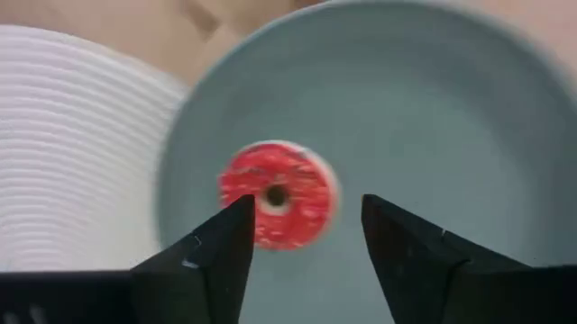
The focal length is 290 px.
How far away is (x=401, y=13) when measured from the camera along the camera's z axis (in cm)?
11.4

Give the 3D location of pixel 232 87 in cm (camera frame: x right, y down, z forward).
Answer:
(-2.5, -3.3, 13.4)

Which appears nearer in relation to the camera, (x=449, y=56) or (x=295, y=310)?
(x=449, y=56)

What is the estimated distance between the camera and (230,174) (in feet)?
0.420

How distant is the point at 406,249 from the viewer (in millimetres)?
77

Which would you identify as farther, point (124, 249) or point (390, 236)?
point (124, 249)

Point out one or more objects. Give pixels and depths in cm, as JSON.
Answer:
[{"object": "small red toy donut", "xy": [278, 193], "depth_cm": 12.7}]

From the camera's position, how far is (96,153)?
15.4 cm

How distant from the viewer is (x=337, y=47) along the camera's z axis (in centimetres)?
12.2

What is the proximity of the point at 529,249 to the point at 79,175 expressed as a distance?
0.740ft

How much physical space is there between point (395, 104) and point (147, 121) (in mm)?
118

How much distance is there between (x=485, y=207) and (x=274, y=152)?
10.0 centimetres

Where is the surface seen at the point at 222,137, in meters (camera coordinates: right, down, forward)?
(-0.031, -0.011, 0.139)

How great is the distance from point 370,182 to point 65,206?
167 mm

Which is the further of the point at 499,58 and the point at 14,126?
the point at 14,126

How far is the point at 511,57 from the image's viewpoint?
11.2cm

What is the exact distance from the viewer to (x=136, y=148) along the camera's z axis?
0.492 ft

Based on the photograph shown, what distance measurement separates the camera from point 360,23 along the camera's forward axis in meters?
0.116
